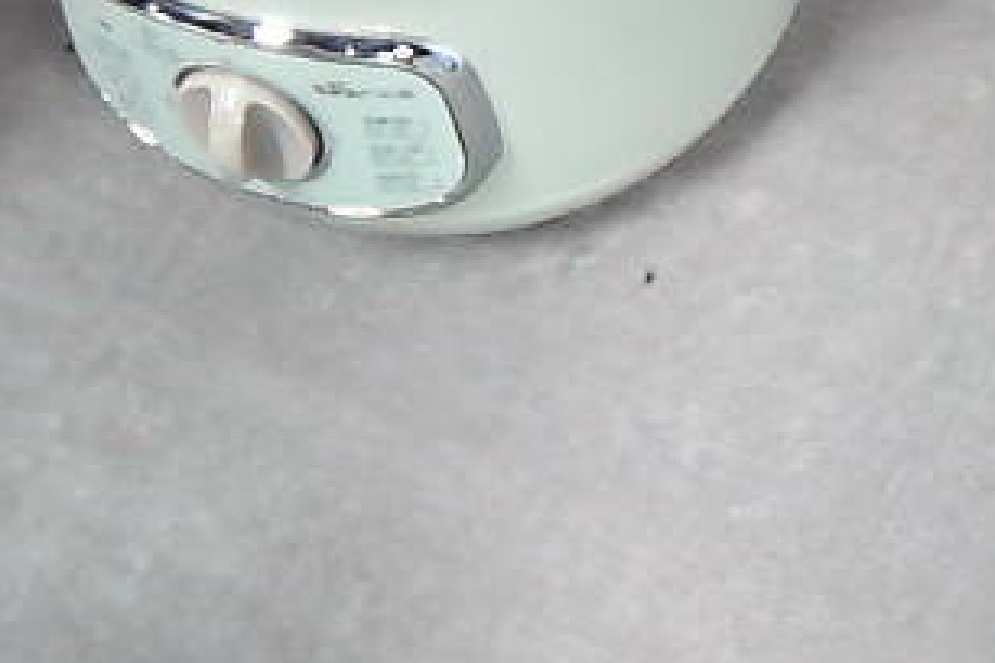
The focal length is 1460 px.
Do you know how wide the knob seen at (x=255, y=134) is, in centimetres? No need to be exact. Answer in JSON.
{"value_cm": 4}

